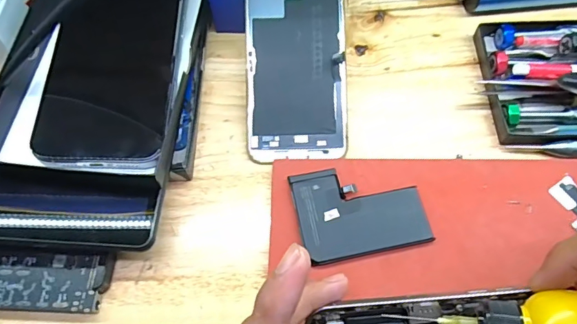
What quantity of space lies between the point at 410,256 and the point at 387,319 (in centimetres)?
5.8

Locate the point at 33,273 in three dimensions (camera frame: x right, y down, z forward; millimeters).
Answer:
(-147, 65, 260)

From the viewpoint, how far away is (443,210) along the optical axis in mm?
272

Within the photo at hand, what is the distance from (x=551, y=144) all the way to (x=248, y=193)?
0.673ft

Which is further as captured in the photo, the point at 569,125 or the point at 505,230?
the point at 569,125

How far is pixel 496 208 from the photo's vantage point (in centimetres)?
27.4

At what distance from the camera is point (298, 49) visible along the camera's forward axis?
11.95 inches

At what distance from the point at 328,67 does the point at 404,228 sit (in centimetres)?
11.8

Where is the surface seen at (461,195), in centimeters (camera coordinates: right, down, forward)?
(11.0, 2.1, 27.6)

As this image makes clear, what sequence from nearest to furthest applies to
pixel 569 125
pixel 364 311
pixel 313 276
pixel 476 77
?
pixel 364 311
pixel 313 276
pixel 569 125
pixel 476 77

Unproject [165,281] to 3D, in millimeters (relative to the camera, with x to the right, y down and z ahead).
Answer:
(-72, 71, 264)

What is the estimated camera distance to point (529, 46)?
32.0 cm

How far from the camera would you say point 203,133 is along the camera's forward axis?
12.17 inches

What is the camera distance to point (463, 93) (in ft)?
1.05

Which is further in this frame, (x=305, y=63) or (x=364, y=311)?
(x=305, y=63)

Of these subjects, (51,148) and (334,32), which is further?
(334,32)

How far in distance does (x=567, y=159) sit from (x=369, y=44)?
0.16 meters

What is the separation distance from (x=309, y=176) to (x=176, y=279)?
0.10m

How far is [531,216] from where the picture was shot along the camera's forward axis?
0.27 m

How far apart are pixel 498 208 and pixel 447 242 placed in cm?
4.3

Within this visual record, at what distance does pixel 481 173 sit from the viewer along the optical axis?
0.28 m

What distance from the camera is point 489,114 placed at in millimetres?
310

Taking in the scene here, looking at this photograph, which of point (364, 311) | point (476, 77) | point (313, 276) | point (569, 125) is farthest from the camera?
point (476, 77)
